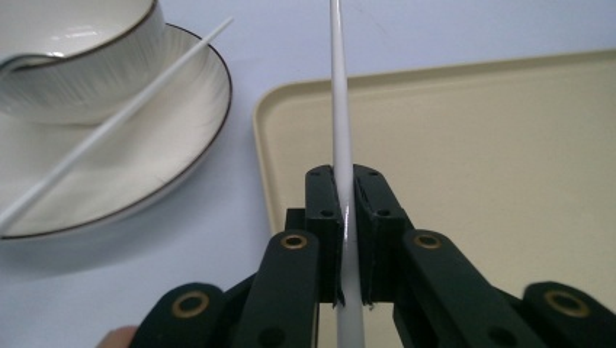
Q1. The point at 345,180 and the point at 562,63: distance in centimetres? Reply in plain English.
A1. Approximately 29.1cm.

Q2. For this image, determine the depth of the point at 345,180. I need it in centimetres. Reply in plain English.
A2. Around 9.4cm.

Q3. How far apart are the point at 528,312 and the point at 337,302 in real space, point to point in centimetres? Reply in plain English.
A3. About 4.0cm, straight-line.

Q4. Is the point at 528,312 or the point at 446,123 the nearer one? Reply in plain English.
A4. Looks like the point at 528,312.

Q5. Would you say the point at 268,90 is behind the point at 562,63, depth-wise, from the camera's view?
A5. No

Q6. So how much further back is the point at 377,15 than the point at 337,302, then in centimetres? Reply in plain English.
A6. Depth difference is 23.4cm.

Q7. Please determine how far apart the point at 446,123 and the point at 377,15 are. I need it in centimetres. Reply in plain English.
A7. Roughly 15.2cm.

